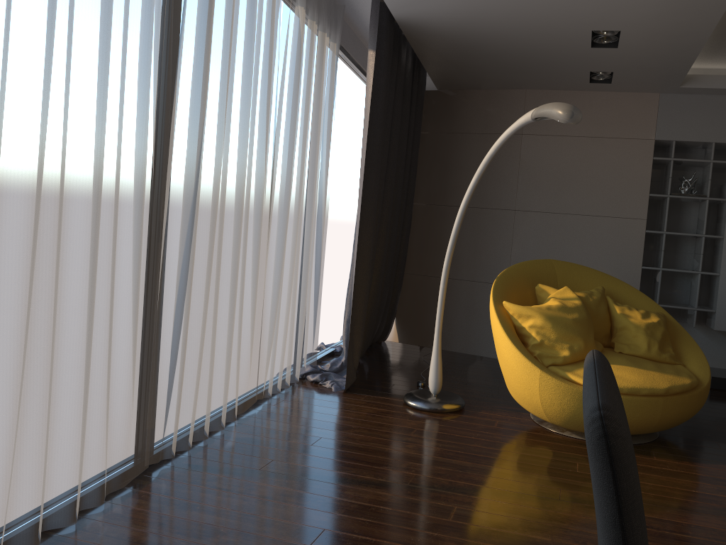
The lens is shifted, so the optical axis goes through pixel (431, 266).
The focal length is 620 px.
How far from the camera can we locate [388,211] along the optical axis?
5.03m

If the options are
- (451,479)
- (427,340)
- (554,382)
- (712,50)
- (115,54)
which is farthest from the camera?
(427,340)

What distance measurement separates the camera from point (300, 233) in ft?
13.6

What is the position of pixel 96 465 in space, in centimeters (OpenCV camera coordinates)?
(-122, 72, 227)

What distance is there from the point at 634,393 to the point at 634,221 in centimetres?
246

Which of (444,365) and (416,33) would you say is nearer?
(416,33)

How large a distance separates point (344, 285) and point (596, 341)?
2511 mm

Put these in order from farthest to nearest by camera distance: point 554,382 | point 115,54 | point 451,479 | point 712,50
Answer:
1. point 712,50
2. point 554,382
3. point 451,479
4. point 115,54

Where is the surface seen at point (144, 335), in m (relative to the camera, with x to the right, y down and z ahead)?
(-1.15, 0.28, 2.51)

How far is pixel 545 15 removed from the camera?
12.5ft

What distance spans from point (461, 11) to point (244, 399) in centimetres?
267

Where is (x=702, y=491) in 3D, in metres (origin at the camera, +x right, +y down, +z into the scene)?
(1.29, 1.07, 2.98)

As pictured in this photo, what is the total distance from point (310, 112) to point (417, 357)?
7.94ft

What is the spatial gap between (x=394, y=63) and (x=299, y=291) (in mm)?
1891

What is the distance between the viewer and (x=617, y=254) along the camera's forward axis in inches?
219

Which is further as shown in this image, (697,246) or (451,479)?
(697,246)

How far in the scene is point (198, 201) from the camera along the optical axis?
279cm

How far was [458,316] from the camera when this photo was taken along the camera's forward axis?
5.99 metres

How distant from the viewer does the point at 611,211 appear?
5550mm

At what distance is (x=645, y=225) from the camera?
18.0 ft

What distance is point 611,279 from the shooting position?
4.51m

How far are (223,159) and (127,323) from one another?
100 cm

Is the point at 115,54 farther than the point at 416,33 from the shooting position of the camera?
No
